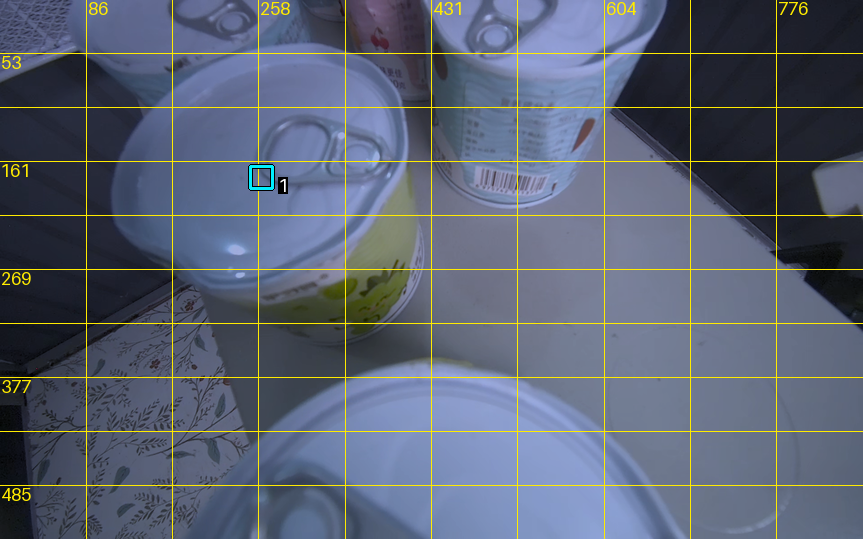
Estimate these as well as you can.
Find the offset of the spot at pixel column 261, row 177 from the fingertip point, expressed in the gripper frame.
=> left: 0.043m, up: 0.073m, forward: 0.019m
